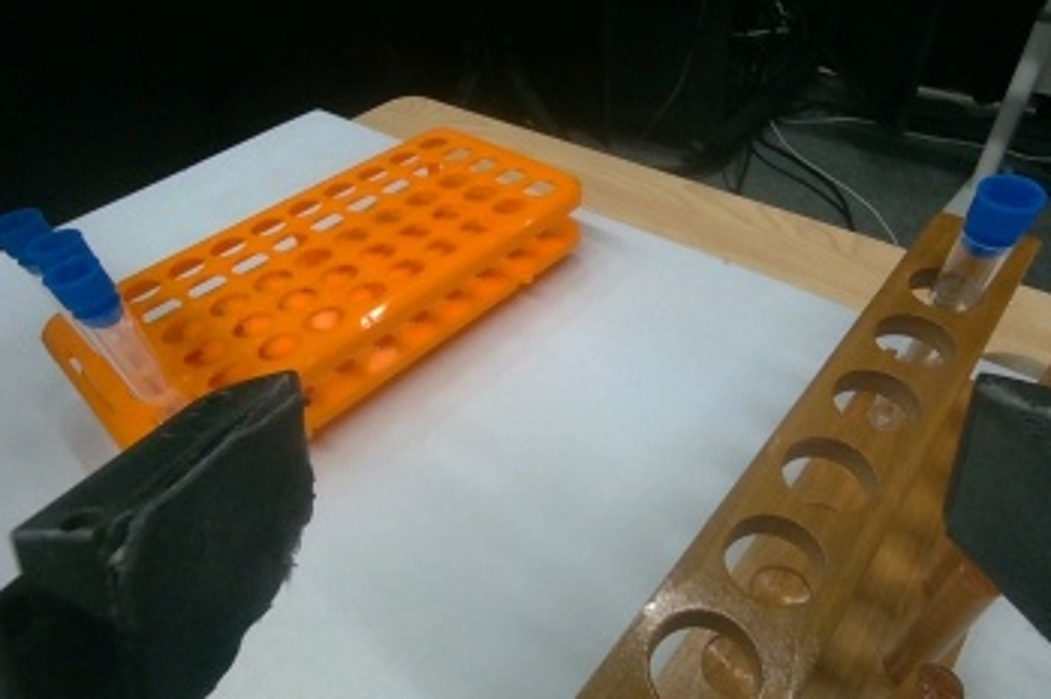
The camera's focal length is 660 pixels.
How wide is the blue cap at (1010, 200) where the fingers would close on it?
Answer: Roughly 0.015 m.
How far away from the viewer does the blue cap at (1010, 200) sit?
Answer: Roughly 0.177 m.
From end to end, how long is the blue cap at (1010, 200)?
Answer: Roughly 0.023 m.
